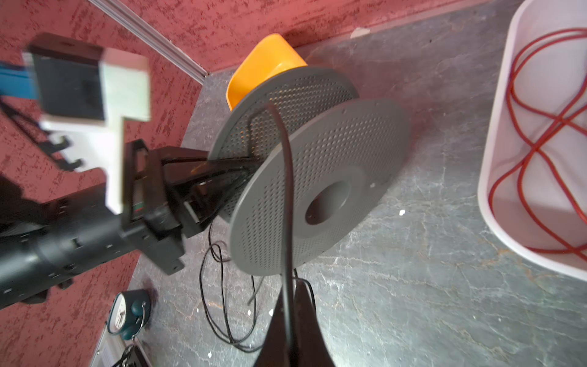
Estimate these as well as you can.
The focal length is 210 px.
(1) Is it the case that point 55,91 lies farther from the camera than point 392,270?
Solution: no
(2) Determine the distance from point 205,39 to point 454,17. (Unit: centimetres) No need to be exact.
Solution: 57 centimetres
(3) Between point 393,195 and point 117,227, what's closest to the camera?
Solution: point 117,227
